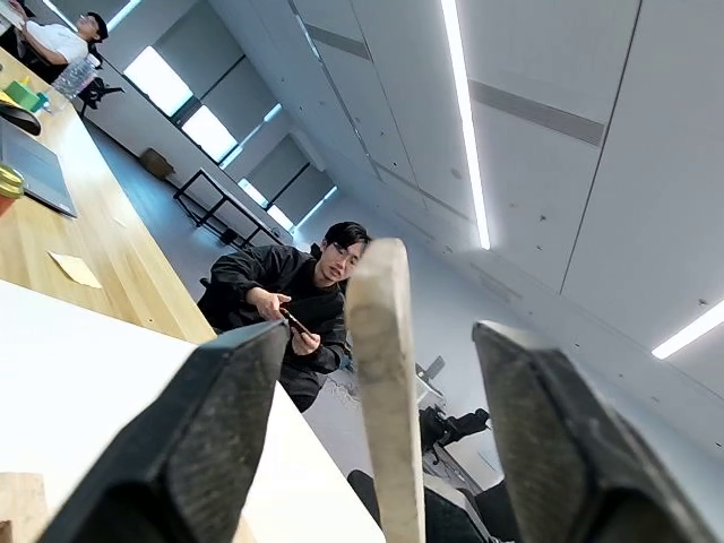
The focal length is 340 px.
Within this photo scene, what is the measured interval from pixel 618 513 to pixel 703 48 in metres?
2.177

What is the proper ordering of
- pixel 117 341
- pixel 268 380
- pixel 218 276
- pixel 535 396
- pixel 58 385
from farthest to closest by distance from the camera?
pixel 218 276 → pixel 117 341 → pixel 58 385 → pixel 268 380 → pixel 535 396

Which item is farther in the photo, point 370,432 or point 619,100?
point 619,100

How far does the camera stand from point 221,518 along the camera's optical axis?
0.063 metres

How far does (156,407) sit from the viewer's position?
5.8 centimetres

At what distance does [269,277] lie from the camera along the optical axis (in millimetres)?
1221

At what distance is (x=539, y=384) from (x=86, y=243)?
0.717m

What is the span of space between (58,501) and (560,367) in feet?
1.039

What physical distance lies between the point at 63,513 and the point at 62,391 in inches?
13.52

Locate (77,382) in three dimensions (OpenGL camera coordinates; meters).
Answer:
(-0.271, -0.078, -0.314)

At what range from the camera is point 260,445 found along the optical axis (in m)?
0.083

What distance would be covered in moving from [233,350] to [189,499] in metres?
0.027

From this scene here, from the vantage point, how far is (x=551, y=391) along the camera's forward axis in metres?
0.061

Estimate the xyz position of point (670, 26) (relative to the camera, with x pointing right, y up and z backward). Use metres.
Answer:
(1.258, 1.152, -1.408)

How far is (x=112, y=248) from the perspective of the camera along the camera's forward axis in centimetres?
62.7

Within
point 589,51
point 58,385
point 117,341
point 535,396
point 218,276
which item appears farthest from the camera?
point 589,51

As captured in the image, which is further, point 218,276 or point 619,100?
point 619,100

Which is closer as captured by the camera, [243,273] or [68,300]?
[68,300]

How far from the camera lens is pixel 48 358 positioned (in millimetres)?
308

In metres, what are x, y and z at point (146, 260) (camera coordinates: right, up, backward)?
(-0.463, 0.076, -0.701)

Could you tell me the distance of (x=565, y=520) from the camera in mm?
54

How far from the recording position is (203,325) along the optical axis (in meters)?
0.667

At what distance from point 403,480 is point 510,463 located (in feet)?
0.119
